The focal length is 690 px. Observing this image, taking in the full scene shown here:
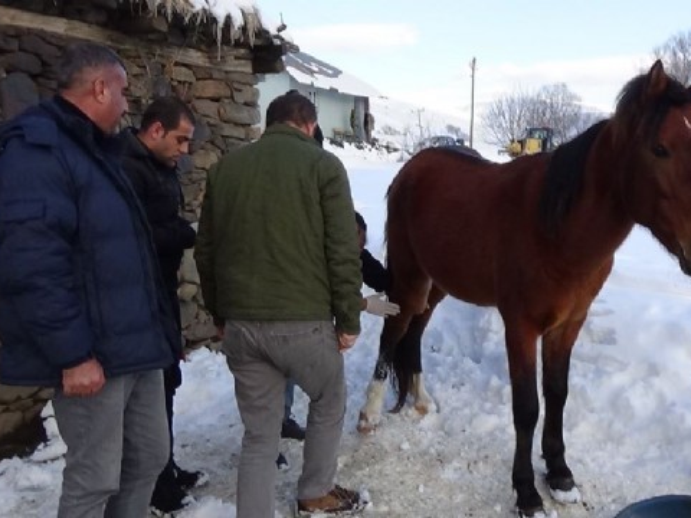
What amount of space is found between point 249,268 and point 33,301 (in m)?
0.87

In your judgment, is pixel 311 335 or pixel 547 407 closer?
pixel 311 335

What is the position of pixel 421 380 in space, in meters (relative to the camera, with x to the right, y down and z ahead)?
(0.50, 0.80, 4.53)

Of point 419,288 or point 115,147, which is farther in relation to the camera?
point 419,288

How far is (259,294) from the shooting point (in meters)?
2.73

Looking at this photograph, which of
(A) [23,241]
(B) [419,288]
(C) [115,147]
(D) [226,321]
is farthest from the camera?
(B) [419,288]

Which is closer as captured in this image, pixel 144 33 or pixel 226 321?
pixel 226 321

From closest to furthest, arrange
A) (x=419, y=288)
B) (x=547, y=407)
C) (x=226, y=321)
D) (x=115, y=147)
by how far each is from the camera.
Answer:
(x=115, y=147) → (x=226, y=321) → (x=547, y=407) → (x=419, y=288)

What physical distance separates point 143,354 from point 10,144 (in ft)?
2.49

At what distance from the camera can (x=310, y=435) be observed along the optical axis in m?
3.12

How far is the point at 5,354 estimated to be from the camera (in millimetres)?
2245

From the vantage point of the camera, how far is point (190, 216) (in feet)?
17.9

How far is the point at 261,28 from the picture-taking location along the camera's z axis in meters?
5.42

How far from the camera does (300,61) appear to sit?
29.5 meters

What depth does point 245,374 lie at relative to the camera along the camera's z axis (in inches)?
113

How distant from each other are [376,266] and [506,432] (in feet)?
4.12

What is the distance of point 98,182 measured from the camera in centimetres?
226

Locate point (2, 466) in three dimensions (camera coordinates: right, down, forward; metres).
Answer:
(-1.97, 1.20, 4.13)

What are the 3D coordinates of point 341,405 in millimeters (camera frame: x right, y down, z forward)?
(-15, 651, 3088)

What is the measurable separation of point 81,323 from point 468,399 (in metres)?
2.97

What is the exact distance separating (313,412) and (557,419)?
1.30 metres

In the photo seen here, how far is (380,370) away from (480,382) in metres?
0.72

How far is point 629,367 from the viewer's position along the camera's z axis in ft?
14.4
